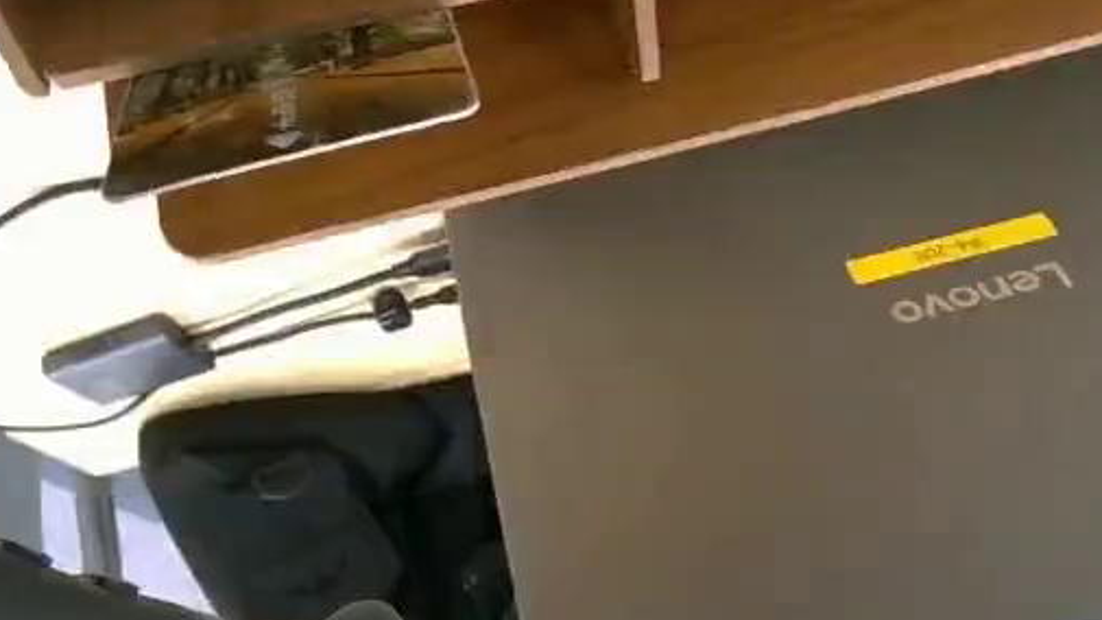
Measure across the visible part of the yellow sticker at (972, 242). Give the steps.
Actual size ≈ 7.7 cm
Endpoints: (849, 274), (1052, 223)
Size in pixels = sqrt((1052 - 849)^2 + (274 - 223)^2) = 209 px
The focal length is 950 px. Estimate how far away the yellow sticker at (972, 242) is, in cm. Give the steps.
Distance = focal length * actual size / size in pixels = 950 * 7.7 / 209 = 35.0 cm
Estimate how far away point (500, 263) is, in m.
0.403
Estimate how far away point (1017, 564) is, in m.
0.280
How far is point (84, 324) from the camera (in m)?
0.475
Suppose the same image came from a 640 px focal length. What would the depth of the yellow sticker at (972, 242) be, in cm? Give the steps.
Distance = focal length * actual size / size in pixels = 640 * 7.7 / 209 = 23.6 cm
